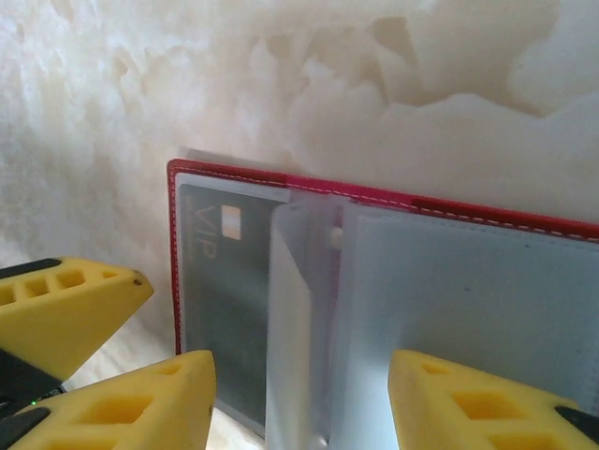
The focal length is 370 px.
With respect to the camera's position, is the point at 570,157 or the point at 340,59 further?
the point at 340,59

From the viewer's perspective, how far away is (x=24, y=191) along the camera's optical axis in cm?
28.2

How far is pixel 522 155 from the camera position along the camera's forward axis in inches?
3.10

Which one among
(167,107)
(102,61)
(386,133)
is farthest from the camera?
(102,61)

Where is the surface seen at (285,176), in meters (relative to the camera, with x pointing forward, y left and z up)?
(0.119, 0.004, 0.017)

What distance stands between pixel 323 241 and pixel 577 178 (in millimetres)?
60

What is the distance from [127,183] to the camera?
0.183m

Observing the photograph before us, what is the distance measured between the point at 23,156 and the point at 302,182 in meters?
0.259

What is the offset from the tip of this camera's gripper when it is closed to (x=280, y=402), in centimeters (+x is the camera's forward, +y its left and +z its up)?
(2.2, 0.7, -1.9)

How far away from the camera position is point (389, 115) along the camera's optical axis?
9.5 cm

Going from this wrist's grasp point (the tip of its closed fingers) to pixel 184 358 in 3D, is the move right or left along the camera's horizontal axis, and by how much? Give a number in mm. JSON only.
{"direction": "left", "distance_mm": 27}

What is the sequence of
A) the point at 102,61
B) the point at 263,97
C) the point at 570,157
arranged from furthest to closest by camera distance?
the point at 102,61, the point at 263,97, the point at 570,157

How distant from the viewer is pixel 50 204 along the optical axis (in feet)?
0.833

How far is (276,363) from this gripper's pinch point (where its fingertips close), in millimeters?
23

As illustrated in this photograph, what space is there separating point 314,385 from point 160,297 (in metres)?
0.104

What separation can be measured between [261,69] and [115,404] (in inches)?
3.95

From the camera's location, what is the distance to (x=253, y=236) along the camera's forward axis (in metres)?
0.122

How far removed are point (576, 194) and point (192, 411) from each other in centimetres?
9.1

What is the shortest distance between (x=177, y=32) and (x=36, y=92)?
15.2cm

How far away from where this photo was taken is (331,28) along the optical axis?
0.101m

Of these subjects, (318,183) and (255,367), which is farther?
(255,367)

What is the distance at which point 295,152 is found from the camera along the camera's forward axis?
0.116m

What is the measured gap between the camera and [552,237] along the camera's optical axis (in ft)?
0.250

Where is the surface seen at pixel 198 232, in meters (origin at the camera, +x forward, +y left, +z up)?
(0.137, 0.038, -0.001)

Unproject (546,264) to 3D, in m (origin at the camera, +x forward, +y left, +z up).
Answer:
(0.077, -0.052, -0.008)

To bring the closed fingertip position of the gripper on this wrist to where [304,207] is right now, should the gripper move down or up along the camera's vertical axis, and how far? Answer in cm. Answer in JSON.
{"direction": "up", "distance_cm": 4.1}

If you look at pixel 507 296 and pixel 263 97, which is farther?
pixel 263 97
